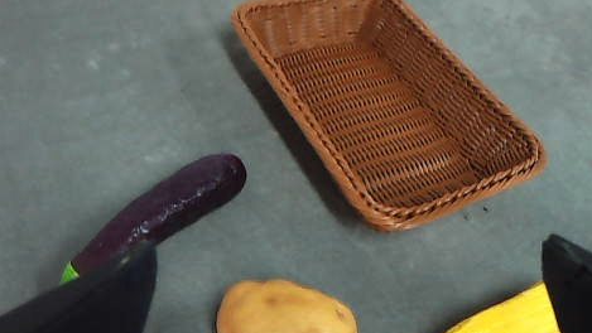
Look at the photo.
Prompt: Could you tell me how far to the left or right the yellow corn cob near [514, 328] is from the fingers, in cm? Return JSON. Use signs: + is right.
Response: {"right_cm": 11.7}

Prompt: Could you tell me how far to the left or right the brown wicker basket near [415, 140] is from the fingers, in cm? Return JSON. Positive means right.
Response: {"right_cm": 6.4}

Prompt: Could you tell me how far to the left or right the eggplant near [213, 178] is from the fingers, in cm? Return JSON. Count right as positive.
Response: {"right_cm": -10.8}

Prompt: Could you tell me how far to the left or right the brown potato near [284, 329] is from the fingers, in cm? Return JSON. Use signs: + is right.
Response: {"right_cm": -4.2}

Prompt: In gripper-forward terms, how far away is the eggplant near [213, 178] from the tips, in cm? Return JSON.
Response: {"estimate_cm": 29.6}

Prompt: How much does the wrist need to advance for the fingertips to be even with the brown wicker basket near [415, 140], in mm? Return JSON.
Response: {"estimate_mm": 418}

